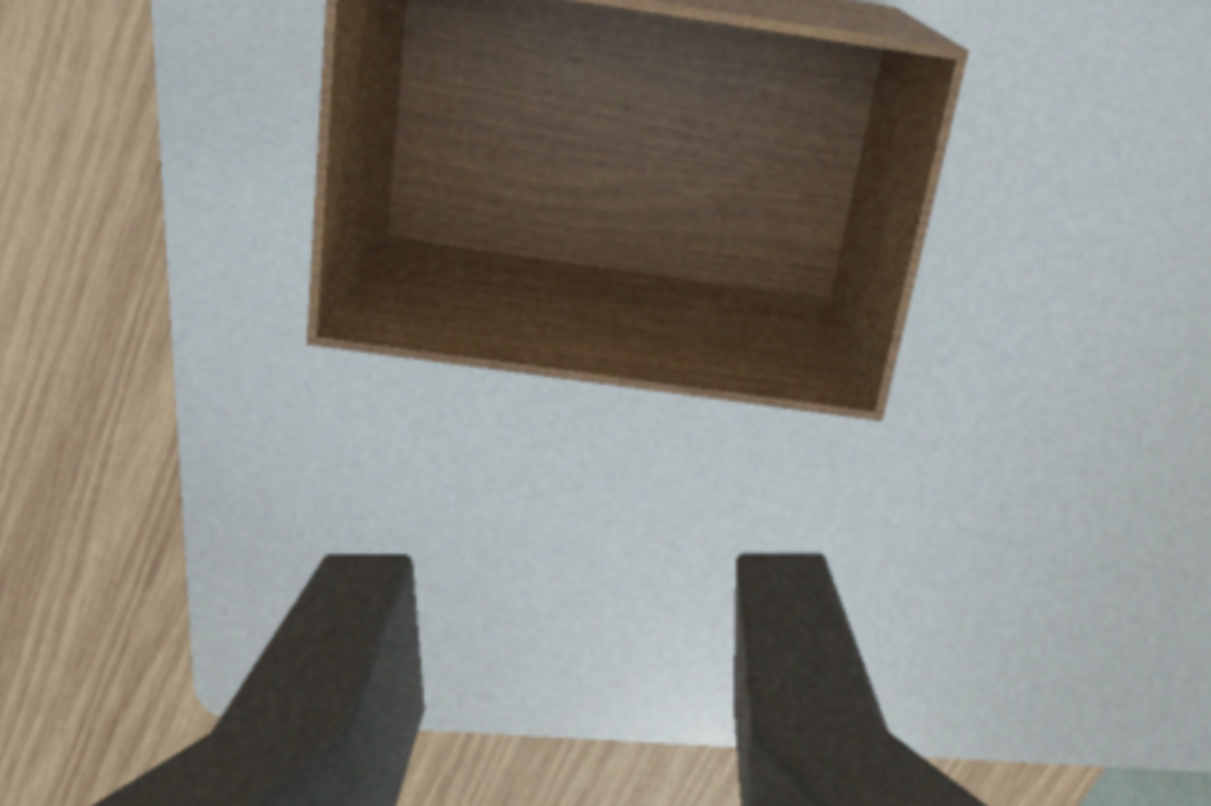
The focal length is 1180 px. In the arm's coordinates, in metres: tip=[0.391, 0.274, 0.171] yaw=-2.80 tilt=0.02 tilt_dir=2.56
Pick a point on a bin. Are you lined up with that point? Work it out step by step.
Bin: pixel (621, 172)
Where the gripper would land: (628, 131)
Error right in the image ≈ -0.002 m
Error up in the image ≈ -0.013 m
Image right, in the arm's axes = (cos(yaw), sin(yaw)) = (cos(-2.80), sin(-2.80)) = (-0.942, -0.335)
Image up, in the arm's axes = (-sin(yaw), cos(yaw)) = (0.335, -0.942)
Move = error right × image right + error up × image up = -0.002 × (-0.942, -0.335) + (-0.013) × (0.335, -0.942) = (-0.002, 0.013) m
Goal = tip + move = (0.391, 0.274) + (-0.002, 0.013) = (0.389, 0.287) m
Length of the move = √((-0.002)² + 0.013²) = 0.013 m
Lined up (within 0.02 m)? 0.013 < 0.02, so yes
